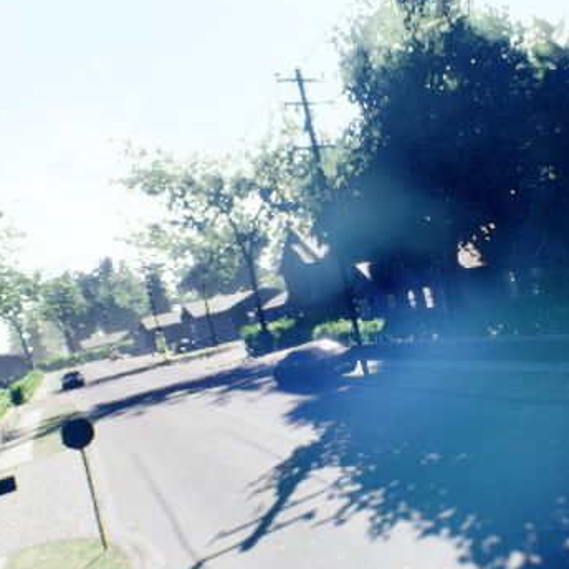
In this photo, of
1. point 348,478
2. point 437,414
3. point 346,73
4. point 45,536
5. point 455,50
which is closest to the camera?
point 348,478

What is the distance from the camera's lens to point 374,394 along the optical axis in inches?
678

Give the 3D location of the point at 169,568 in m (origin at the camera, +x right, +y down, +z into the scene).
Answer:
(-1.69, 4.37, 8.41)

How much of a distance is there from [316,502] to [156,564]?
273cm

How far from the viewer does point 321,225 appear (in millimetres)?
22652

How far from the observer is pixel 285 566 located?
7357mm

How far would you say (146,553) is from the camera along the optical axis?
930 cm

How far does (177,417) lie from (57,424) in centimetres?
1008

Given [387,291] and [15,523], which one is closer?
[15,523]

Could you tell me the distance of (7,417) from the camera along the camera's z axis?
1248 inches

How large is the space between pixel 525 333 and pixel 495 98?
926 cm

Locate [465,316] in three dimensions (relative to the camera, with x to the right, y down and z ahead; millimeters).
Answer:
(6877, 1223, 19081)

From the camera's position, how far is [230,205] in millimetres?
45512

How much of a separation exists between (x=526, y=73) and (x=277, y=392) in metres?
16.0

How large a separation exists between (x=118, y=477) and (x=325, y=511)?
7.99 m

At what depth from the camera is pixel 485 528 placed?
676 cm

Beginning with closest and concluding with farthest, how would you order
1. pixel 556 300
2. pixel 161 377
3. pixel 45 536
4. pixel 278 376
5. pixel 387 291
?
pixel 45 536, pixel 556 300, pixel 278 376, pixel 387 291, pixel 161 377

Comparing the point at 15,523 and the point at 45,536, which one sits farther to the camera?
the point at 15,523

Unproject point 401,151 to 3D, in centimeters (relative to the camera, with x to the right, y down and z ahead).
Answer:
(461, -514, 2012)

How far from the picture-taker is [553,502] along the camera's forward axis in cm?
691

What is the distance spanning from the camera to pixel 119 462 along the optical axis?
16725 mm

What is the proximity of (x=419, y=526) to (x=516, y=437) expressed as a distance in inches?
140

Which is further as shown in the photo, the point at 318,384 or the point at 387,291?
the point at 387,291
